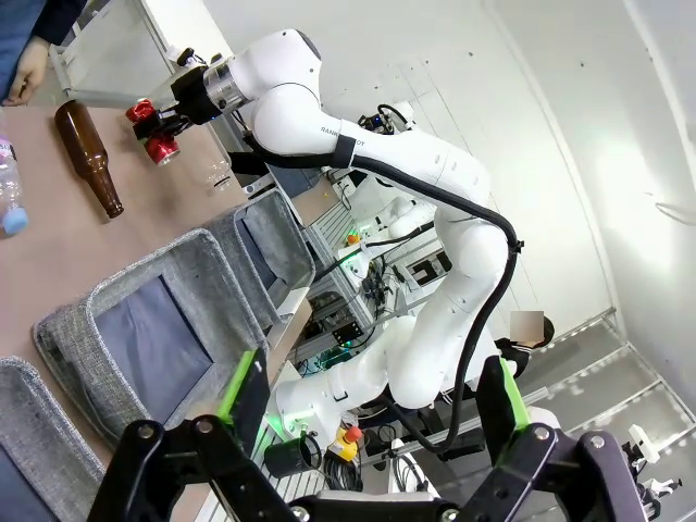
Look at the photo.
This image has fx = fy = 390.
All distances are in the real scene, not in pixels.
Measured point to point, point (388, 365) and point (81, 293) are 63.6 cm apart.
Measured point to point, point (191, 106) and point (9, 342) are 45.5 cm apart.
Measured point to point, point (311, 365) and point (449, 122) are 194.4 cm apart.
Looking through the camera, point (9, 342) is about 29.3 cm away.
